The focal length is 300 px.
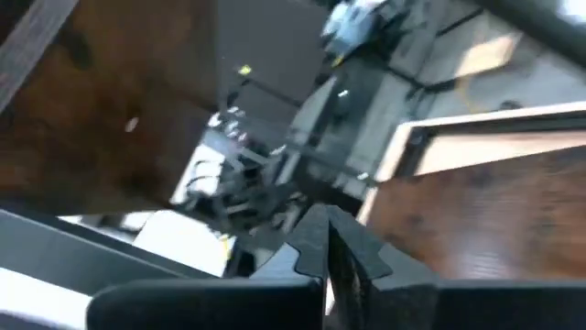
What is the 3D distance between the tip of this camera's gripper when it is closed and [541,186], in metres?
0.271

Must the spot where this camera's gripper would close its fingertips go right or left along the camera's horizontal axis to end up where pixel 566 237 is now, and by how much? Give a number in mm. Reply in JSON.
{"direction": "right", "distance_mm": 203}

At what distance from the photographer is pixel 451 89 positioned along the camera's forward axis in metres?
2.069

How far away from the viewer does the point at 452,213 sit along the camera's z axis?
1.189 ft

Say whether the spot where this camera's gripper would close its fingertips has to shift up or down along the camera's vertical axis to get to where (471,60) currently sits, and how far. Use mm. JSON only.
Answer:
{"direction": "up", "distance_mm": 671}

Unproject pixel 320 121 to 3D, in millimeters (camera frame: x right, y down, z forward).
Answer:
(74, -160, 1055)

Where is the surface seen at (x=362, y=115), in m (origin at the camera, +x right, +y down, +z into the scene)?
(0.708, -0.579, 3.340)

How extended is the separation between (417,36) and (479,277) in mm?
3350

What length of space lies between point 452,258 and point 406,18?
3380mm

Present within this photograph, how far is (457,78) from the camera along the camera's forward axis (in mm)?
2028

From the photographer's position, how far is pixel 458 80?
203.4 cm

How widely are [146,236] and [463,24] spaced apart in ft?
10.882

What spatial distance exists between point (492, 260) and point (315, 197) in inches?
30.92

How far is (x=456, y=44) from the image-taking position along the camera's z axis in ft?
7.667

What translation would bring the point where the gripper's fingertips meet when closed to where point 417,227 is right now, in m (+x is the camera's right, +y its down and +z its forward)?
(0.154, 0.066, 0.301)

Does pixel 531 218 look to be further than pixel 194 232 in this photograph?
No

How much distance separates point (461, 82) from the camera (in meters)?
2.034

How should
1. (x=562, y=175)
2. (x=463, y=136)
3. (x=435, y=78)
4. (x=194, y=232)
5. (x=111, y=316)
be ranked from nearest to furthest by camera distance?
(x=111, y=316)
(x=562, y=175)
(x=463, y=136)
(x=435, y=78)
(x=194, y=232)

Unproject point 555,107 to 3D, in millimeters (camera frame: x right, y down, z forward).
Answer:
(357, -82, 411)

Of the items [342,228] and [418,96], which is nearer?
[342,228]

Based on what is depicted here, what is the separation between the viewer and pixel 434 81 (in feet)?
7.863

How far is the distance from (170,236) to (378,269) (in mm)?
3128

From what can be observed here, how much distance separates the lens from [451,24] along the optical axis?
2.559 metres

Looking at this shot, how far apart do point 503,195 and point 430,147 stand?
38.3 centimetres

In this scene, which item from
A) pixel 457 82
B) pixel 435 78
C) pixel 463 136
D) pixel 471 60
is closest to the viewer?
pixel 463 136

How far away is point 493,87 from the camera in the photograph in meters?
1.777

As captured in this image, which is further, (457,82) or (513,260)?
(457,82)
